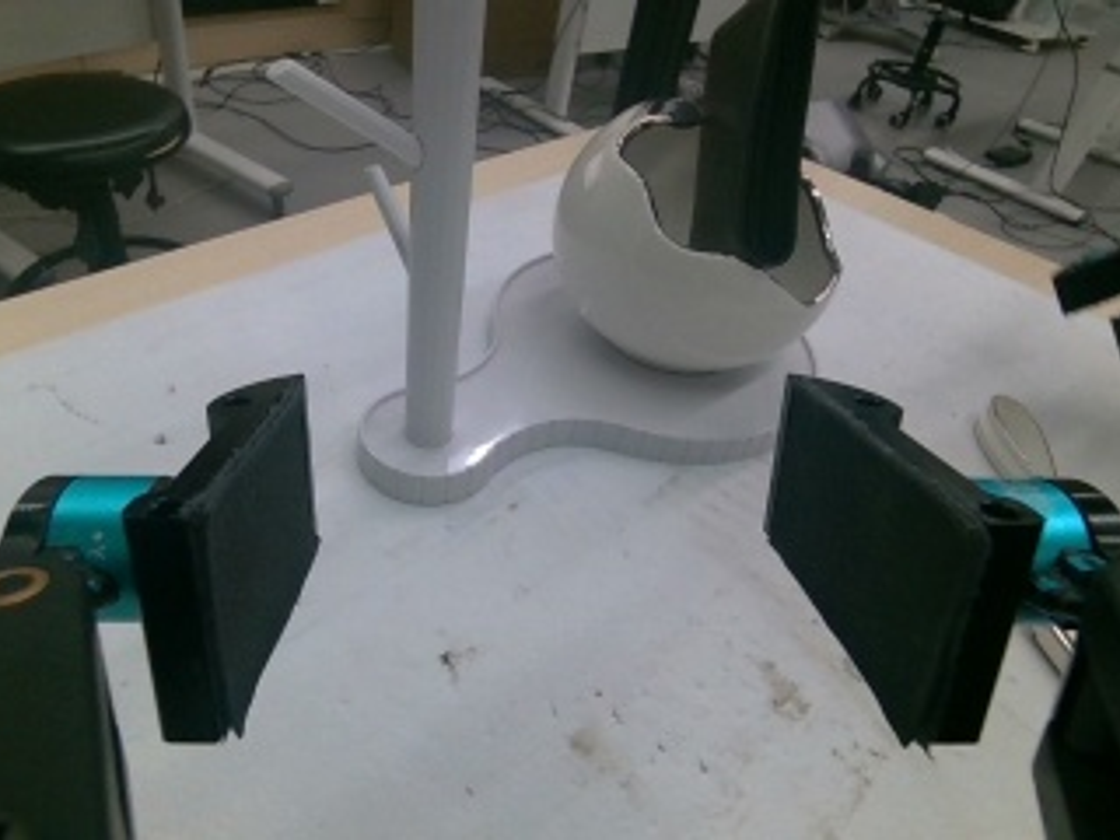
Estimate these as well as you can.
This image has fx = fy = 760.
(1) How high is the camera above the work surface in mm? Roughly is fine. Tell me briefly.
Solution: It's 232 millimeters up.
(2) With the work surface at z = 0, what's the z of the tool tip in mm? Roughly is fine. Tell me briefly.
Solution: The tips are 153 millimeters up.
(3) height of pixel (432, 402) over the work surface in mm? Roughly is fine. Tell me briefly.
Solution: Its height is 37 millimeters.
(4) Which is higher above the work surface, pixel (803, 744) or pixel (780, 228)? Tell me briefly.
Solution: Pixel (780, 228) is higher.
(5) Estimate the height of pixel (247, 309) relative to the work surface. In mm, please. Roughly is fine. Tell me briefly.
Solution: Its height is 0 millimeters.
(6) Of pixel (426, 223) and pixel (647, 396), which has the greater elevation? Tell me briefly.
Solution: It's pixel (426, 223).
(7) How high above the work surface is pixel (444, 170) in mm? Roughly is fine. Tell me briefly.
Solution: Its height is 133 millimeters.
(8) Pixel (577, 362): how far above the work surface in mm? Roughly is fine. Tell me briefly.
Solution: It's 16 millimeters up.
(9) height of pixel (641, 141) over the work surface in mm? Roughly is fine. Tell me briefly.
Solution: It's 110 millimeters up.
